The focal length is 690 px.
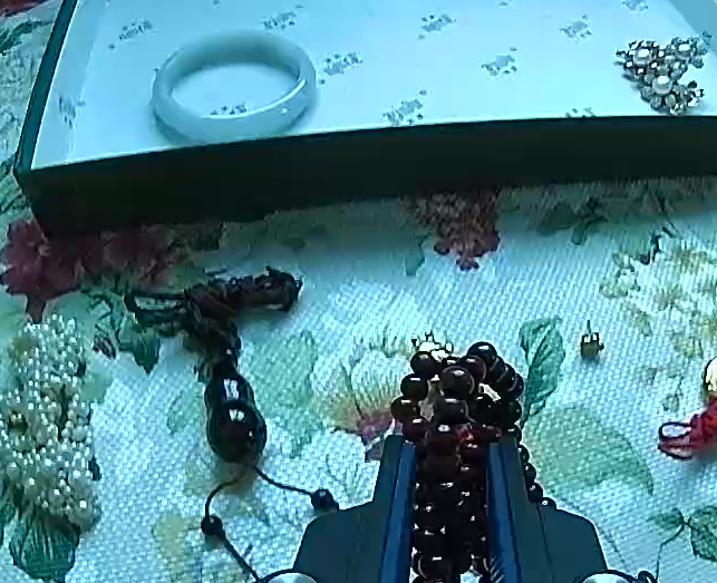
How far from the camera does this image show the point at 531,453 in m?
0.195

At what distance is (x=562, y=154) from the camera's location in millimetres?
244

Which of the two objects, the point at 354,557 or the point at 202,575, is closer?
the point at 354,557

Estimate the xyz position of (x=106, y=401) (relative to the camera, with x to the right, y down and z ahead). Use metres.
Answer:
(-0.079, 0.034, 0.202)

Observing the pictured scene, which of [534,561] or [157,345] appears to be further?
[157,345]

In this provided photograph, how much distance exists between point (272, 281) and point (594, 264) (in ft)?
0.373

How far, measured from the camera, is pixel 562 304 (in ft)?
0.744

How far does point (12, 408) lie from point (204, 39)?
18.3 centimetres

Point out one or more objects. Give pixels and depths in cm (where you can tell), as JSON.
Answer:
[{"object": "black cord pendant", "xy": [228, 402]}, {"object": "dark red bead strand", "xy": [452, 574]}, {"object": "pale bangle", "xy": [234, 85]}, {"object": "pearl brooch", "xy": [662, 73], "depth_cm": 28.9}, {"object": "pearl strand", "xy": [49, 424]}, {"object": "green tray", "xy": [406, 152], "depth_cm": 23.2}]

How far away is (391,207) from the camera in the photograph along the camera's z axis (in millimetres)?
250

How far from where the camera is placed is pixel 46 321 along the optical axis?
20.7 cm

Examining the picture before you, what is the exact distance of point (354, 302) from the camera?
225mm

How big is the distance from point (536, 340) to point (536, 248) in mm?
40

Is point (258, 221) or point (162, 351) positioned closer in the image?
point (162, 351)

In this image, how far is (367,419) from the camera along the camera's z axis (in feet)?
0.661

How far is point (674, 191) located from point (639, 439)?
11.8 centimetres

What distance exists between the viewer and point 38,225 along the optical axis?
24.3cm

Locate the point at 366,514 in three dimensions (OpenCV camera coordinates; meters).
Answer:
(0.001, 0.033, 0.098)
